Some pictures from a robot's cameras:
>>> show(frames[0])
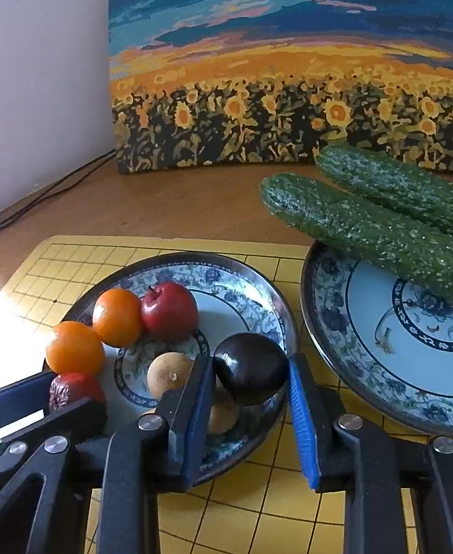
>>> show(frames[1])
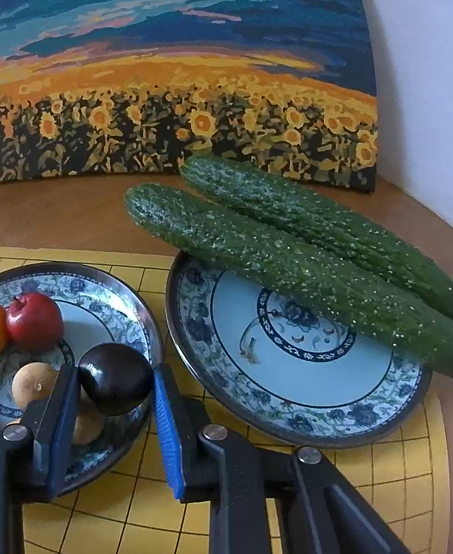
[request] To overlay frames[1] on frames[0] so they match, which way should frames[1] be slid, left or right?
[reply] right
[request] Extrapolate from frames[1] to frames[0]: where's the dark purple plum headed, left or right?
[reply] right
